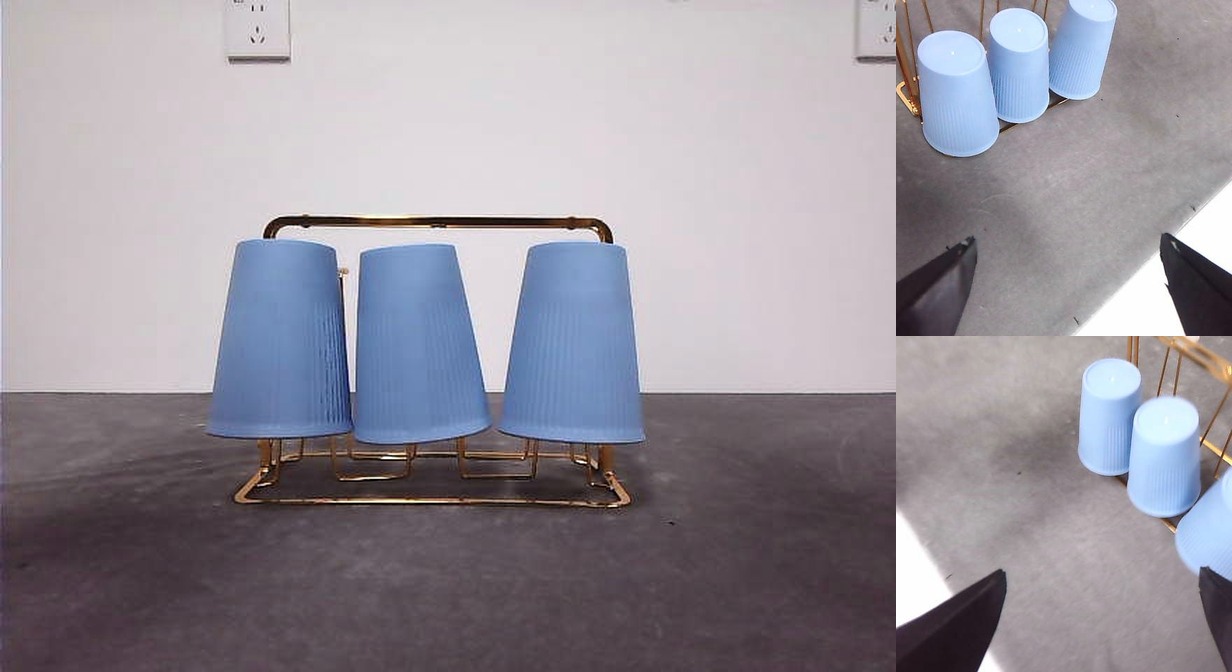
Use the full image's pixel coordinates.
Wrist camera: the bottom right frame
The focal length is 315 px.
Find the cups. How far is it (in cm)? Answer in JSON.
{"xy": [1109, 405], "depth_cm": 29.6}
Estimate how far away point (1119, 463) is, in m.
0.358
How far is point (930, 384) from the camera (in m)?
0.532
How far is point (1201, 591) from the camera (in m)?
0.121
